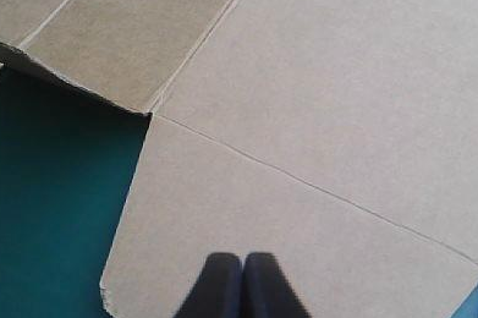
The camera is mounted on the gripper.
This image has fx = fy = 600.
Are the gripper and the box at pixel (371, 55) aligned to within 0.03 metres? no
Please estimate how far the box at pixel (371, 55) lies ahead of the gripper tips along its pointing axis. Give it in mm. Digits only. 231
